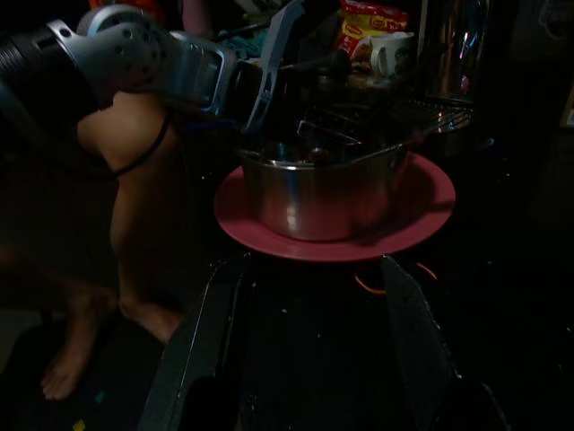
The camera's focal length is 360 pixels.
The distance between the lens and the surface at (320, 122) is 31cm.
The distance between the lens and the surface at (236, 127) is 30cm.
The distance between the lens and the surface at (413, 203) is 31cm.
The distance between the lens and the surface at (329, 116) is 31cm.
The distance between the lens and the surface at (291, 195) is 28cm.
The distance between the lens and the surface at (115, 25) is 24cm.
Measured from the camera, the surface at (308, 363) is 21cm away.
